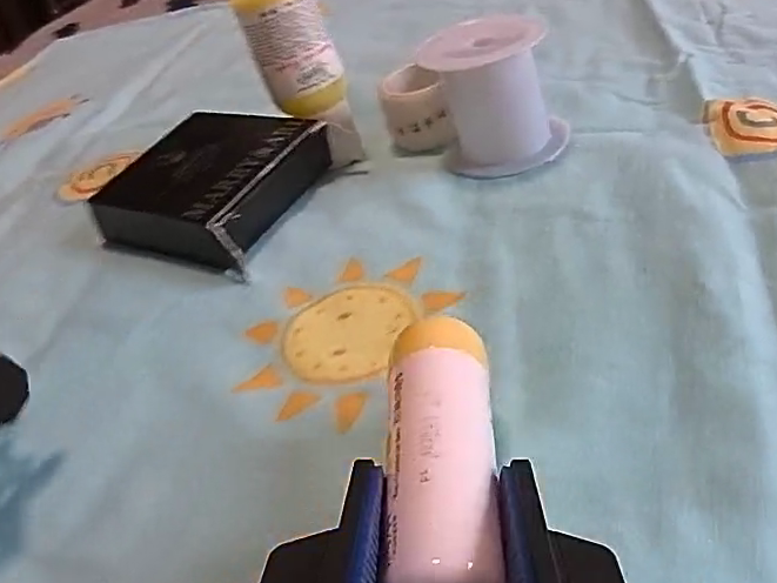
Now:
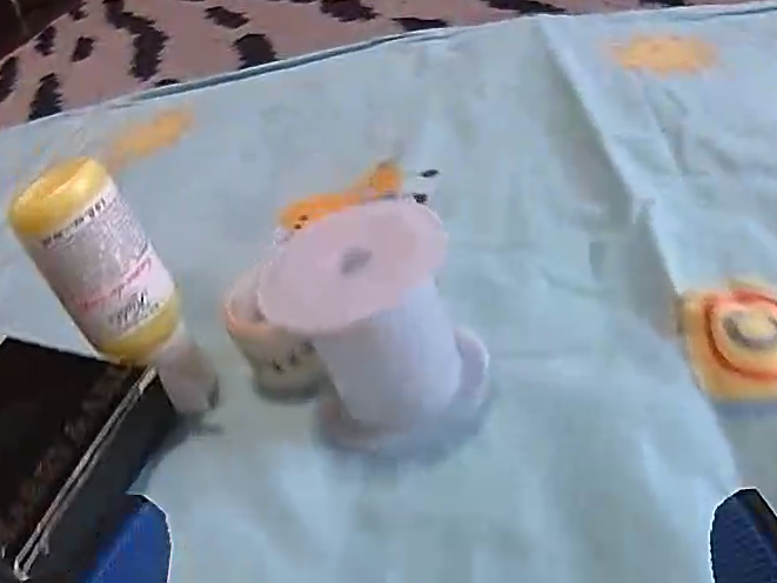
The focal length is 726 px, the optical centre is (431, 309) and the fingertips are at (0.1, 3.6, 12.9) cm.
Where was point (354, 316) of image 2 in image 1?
[483, 61]
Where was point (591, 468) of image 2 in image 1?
[638, 181]
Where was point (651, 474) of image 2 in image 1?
[680, 183]
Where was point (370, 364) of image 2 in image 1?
[488, 103]
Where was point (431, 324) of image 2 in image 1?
[533, 90]
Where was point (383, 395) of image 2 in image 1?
[495, 133]
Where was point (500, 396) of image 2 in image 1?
[576, 148]
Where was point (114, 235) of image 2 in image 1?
[311, 19]
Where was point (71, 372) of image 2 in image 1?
[254, 125]
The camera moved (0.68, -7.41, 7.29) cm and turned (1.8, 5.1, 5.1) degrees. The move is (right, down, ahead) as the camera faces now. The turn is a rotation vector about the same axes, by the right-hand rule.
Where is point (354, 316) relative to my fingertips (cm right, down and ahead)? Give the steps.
Match in image 1: (483, 61)
Lens distortion: small
Corrected for the turn = (483, 61) rotated by (-1.8, -5.1, -5.1) degrees = (397, 86)
Disparity in y = 86 - 316 = -230 px
Pixels from centre = 86 - 309 = -223 px
Depth = (focal length * move down - pixels from centre * move ahead) / disparity = (726 * (-7.41) - (-223) * 7.29) / (-230) = (-5379.66 - (-1625.67)) / (-230) = -3753.99 / (-230) = 16.3 cm
Right of the camera = (x - centre x) * depth / focal length = (354 - 431) * 16.3 / 726 = -1.7 cm
Down from the camera = (y - centre y) * depth / focal length = (316 - 309) * 16.3 / 726 = 0.2 cm
From the fingertips = (right, down, depth) - fingertips = (-1.7, 0.2, 16.3) - (0.1, 3.6, 12.9) = (-1.8, -3.4, 3.4) cm
Between the fingers? no
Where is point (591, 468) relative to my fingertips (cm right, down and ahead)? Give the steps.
Match in image 1: (638, 181)
Lens distortion: small
Corrected for the turn = (638, 181) rotated by (-1.8, -5.1, -5.1) degrees = (558, 192)
Disparity in y = 192 - 468 = -276 px
Pixels from centre = 192 - 309 = -117 px
Depth = (focal length * move down - pixels from centre * move ahead) / disparity = (726 * (-7.41) - (-117) * 7.29) / (-276) = (-5379.66 - (-852.93)) / (-276) = -4526.73 / (-276) = 16.4 cm
Right of the camera = (x - centre x) * depth / focal length = (591 - 431) * 16.4 / 726 = 3.6 cm
Down from the camera = (y - centre y) * depth / focal length = (468 - 309) * 16.4 / 726 = 3.6 cm
From the fingertips = (right, down, depth) - fingertips = (3.6, 3.6, 16.4) - (0.1, 3.6, 12.9) = (3.5, 0.0, 3.5) cm
Between the fingers? no
